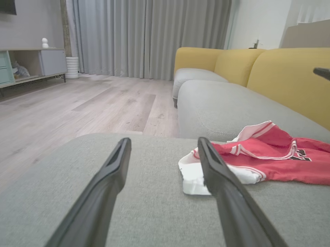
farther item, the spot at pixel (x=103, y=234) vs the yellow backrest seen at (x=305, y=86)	the yellow backrest seen at (x=305, y=86)
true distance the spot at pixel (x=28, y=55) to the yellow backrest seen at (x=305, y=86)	2.78 meters
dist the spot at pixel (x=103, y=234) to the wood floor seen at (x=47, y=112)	1.73 meters
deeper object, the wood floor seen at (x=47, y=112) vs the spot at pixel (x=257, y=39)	the spot at pixel (x=257, y=39)
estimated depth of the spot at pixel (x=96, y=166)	0.30 meters
